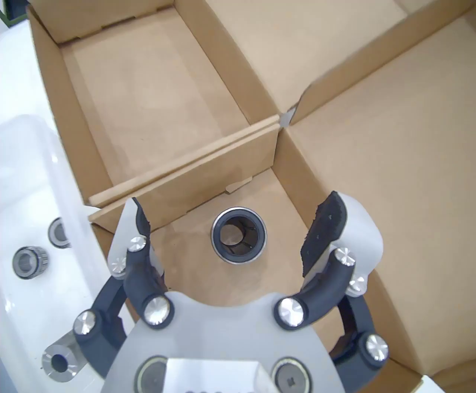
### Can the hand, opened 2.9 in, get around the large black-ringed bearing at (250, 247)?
Yes

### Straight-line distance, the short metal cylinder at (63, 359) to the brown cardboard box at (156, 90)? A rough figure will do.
Roughly 32 cm

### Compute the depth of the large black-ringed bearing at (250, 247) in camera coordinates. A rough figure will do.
Roughly 17 cm

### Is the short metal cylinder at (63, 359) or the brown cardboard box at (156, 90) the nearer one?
The short metal cylinder

